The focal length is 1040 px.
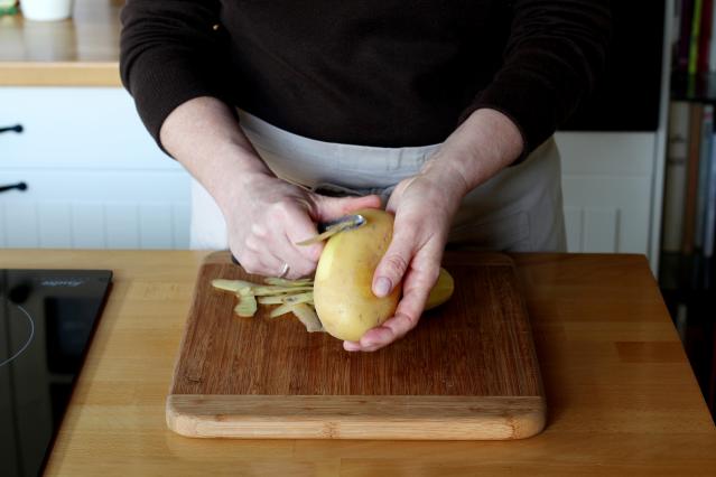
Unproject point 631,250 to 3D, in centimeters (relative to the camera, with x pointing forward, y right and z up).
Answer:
(209, 55, -2)

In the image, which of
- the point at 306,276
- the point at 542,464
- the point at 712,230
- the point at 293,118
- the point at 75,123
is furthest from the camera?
the point at 712,230

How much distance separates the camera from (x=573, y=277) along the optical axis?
3.79 feet

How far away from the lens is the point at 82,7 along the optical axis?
211 centimetres

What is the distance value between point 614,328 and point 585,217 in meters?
1.03

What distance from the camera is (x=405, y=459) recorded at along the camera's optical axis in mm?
845

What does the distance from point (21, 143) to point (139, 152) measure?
7.9 inches

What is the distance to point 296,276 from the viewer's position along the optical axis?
1008 millimetres

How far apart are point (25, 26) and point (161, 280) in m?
1.02

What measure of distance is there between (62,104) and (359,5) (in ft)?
2.59

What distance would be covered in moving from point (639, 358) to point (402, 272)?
0.84 feet

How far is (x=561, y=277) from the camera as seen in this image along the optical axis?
1.16 meters

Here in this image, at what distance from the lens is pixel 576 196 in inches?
80.4

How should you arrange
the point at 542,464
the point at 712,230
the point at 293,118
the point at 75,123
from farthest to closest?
the point at 712,230 → the point at 75,123 → the point at 293,118 → the point at 542,464

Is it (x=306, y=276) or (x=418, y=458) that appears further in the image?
(x=306, y=276)

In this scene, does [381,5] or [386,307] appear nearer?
[386,307]

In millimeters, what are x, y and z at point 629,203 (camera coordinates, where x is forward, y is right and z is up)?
(2039, 530, 69)

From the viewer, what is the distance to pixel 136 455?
0.85 m

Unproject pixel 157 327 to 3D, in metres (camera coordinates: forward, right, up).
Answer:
(1.05, -0.20, -0.09)

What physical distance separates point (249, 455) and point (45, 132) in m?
1.11

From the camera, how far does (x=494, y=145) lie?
1.07 metres

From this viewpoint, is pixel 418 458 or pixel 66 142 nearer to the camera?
pixel 418 458

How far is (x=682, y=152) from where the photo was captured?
7.05ft
